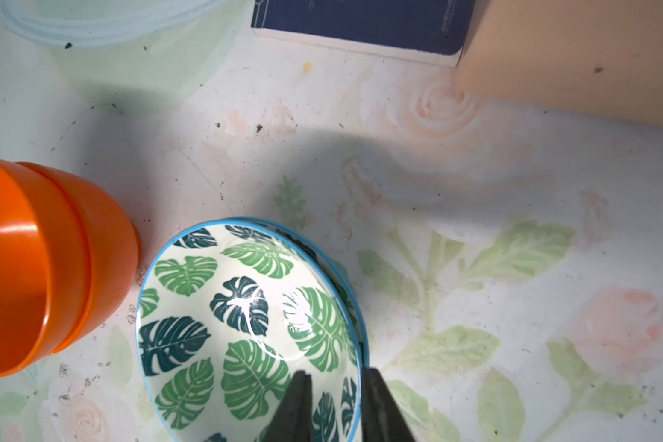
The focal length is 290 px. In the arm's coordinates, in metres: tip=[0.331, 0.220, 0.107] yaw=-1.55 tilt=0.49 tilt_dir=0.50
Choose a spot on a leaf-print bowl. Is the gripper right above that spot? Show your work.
Leaf-print bowl: pixel (234, 306)
Spot straight below the gripper: (366, 296)
Gap right in the picture ~ -0.084 m
Gap up in the picture ~ -0.007 m
Picture right, in the arm's axes = (cos(yaw), sin(yaw)) = (cos(-1.55), sin(-1.55)) = (0.021, -1.000)
Picture up, in the arm's axes = (-sin(yaw), cos(yaw)) = (1.000, 0.021)
Move = gap right * picture right + gap up * picture up = -0.084 * (0.021, -1.000) + (-0.007) * (1.000, 0.021) = (-0.009, 0.084) m
New position = tip + move = (0.331, 0.220) + (-0.009, 0.084) = (0.322, 0.304) m
Distance to move = sqrt((-0.009)**2 + 0.084**2) = 0.084 m
Lined up (within 0.02 m)? 0.084 >= 0.02, so no
